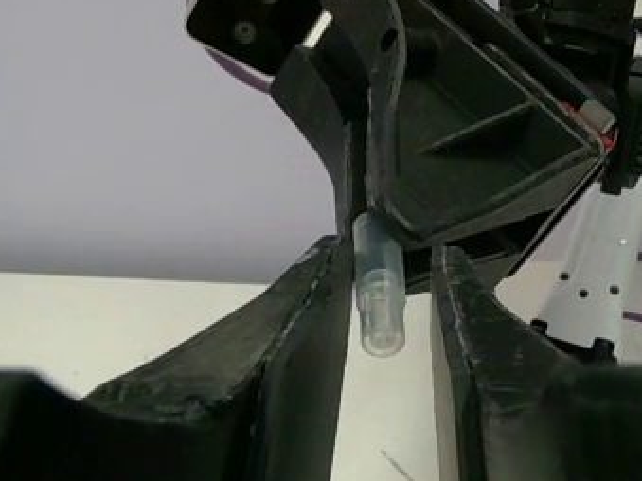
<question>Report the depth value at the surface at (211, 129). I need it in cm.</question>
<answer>Approx. 79.7 centimetres.</answer>
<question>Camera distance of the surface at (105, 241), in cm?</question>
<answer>Approx. 91.2 centimetres.</answer>
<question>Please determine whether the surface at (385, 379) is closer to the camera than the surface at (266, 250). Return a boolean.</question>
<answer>True</answer>
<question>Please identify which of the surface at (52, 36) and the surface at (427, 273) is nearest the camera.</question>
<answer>The surface at (427, 273).</answer>
